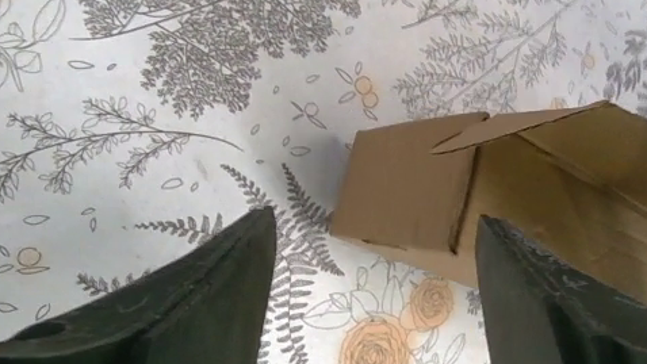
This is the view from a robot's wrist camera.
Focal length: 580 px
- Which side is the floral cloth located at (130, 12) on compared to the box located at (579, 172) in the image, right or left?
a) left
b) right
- a
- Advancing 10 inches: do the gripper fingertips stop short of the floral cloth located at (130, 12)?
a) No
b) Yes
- a
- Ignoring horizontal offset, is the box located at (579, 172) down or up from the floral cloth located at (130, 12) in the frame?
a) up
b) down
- b
